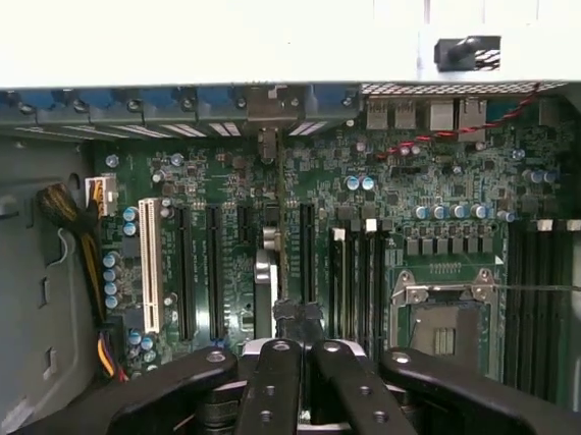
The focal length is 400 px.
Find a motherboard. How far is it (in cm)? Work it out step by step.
Location: (232, 235)
Edges: (102, 236), (507, 238)
Apparent size = √((507 − 102)² + (238 − 236)²) = 405 px
Actual size ≈ 27.4 cm
Distance from the camera = focal length × actual size ÷ apparent size = 400 × 27.4 ÷ 405 = 27.1 cm
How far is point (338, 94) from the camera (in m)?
0.14
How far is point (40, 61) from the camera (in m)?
0.11
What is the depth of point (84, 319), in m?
0.25
